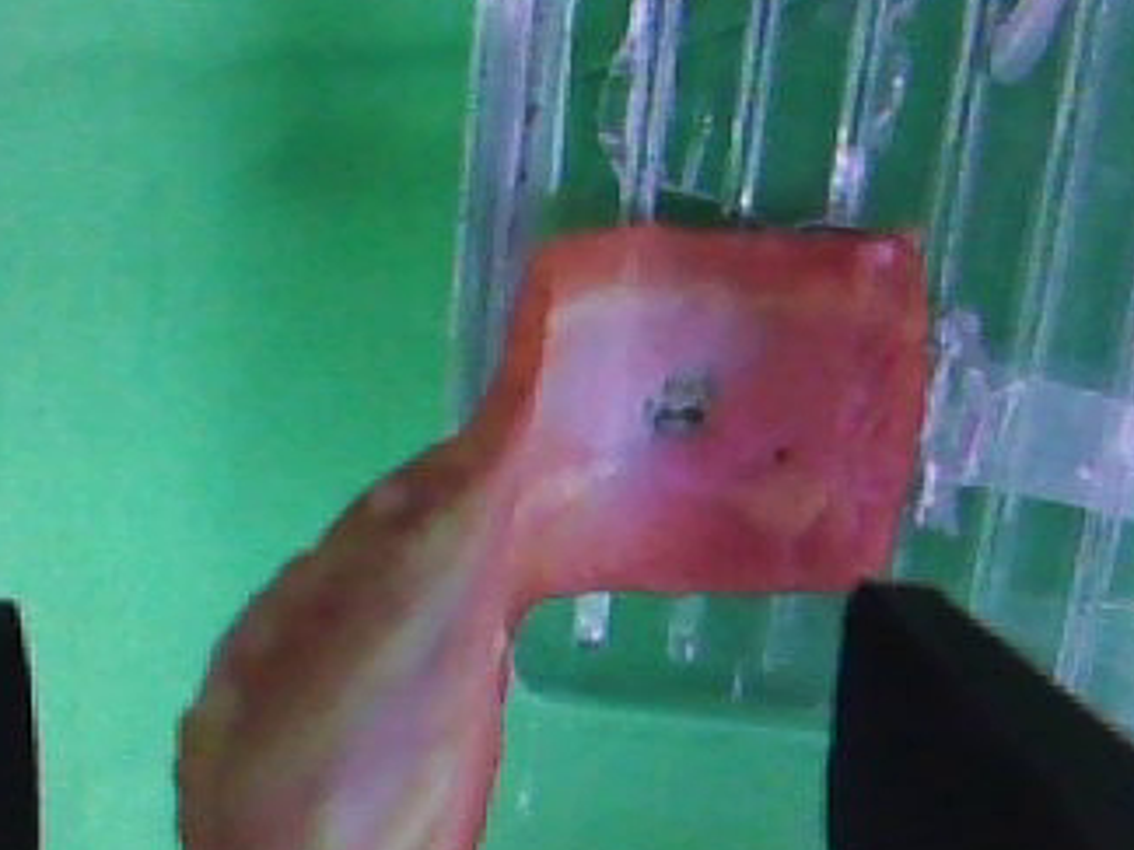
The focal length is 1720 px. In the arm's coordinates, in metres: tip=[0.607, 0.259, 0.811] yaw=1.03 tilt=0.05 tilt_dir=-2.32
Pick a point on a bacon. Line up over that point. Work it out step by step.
Bacon: at (698, 418)
Spot straight below the gripper: (425, 672)
Offset right in the image ~ 0.028 m
Offset up in the image ~ -0.010 m (measured parallel to the ground, though from here the point appears above the landing spot)
Image right, in the arm's axes = (cos(yaw), sin(yaw)) = (cos(1.03), sin(1.03)) = (0.515, 0.857)
Image up, in the arm's axes = (-sin(yaw), cos(yaw)) = (-0.857, 0.515)
Move = offset right * image right + offset up * image up = 0.028 * (0.515, 0.857) + (-0.010) * (-0.857, 0.515) = (0.023, 0.019) m
New position = tip + move = (0.607, 0.259) + (0.023, 0.019) = (0.630, 0.278) m
Length of the move = sqrt(0.023**2 + 0.019**2) = 0.030 m
Lined up before moving (within 0.02 m)? 0.030 >= 0.02, so no
